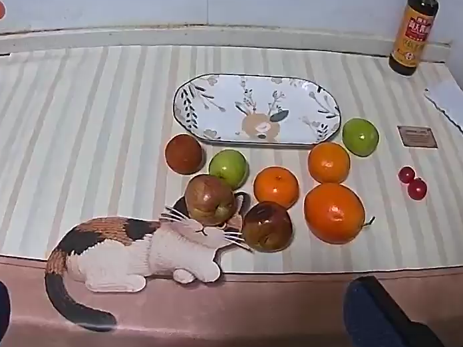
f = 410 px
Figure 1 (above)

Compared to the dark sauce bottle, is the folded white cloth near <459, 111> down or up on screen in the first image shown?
Down.
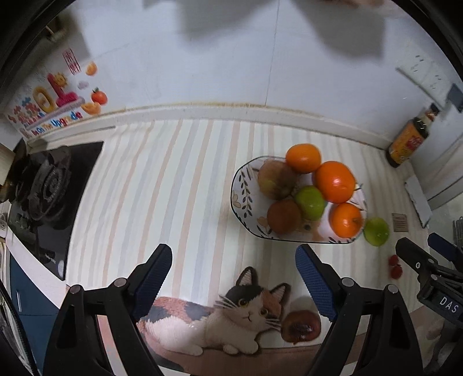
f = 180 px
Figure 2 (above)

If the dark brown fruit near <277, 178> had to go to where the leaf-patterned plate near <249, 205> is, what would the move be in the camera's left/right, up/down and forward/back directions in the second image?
38 millimetres left; 43 millimetres down; 44 millimetres forward.
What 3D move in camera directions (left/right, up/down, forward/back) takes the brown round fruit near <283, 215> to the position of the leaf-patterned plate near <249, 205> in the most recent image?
44 millimetres left; 11 millimetres up; 57 millimetres forward.
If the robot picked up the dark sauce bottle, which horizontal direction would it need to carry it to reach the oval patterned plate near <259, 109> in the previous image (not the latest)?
Left.
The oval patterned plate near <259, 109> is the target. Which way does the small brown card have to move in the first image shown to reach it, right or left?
Left.
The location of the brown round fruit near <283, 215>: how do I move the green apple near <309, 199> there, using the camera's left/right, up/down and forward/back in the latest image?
47 millimetres left; 22 millimetres down; 13 millimetres back.
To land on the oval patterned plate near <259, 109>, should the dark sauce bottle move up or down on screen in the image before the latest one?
Down.
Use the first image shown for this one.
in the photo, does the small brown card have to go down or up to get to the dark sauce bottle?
Up.
